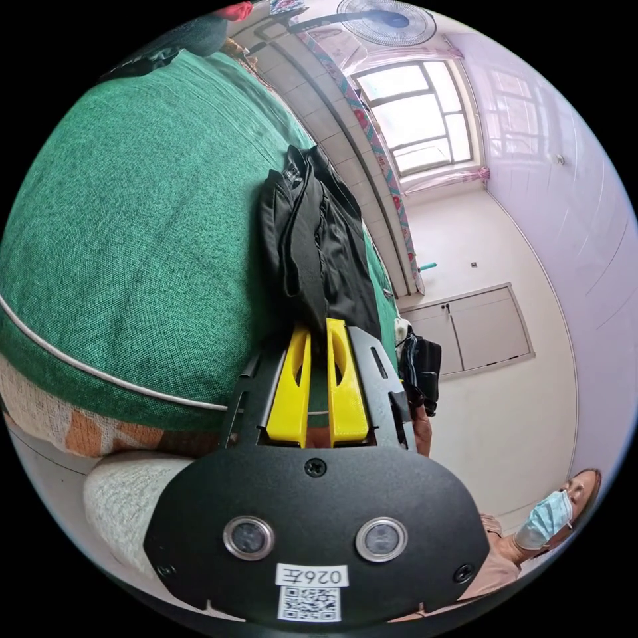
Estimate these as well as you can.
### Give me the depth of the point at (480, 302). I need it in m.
2.251

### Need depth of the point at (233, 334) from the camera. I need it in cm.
13.5

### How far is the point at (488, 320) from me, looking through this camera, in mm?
2141

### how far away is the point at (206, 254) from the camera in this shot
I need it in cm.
12.4

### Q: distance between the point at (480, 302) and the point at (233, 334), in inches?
129.2

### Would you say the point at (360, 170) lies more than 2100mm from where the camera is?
no

